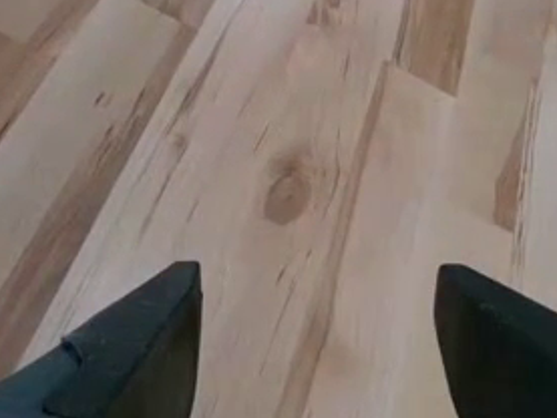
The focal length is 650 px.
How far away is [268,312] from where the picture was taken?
0.249 m

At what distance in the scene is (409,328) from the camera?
0.883 feet

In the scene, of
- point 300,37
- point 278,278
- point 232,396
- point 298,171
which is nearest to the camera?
point 232,396

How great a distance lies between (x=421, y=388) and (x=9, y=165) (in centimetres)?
17.9

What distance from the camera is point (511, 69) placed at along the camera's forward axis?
36.3cm

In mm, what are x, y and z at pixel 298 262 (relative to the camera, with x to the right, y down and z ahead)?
(8, 21, 263)

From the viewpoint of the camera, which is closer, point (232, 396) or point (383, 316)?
point (232, 396)

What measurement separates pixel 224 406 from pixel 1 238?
0.097m

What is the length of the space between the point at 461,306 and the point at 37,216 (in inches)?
6.98

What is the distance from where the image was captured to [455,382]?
99 mm

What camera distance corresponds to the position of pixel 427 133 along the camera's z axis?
0.319 m

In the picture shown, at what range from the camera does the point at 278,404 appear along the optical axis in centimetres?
23.6

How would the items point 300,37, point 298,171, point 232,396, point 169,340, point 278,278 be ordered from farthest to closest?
1. point 300,37
2. point 298,171
3. point 278,278
4. point 232,396
5. point 169,340

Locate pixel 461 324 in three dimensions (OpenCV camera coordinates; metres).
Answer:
(0.027, 0.017, 0.096)

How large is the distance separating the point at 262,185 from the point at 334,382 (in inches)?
3.29

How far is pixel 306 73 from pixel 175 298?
233 millimetres

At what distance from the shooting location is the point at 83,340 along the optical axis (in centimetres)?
7.5

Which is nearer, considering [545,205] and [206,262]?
[206,262]

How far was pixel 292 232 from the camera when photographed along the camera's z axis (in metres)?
0.268

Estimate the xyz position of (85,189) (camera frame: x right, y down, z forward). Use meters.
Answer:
(-0.072, -0.007, 0.242)

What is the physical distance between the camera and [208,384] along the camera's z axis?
0.755 ft

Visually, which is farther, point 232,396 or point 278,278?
point 278,278

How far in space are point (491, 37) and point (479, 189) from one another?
0.107 meters
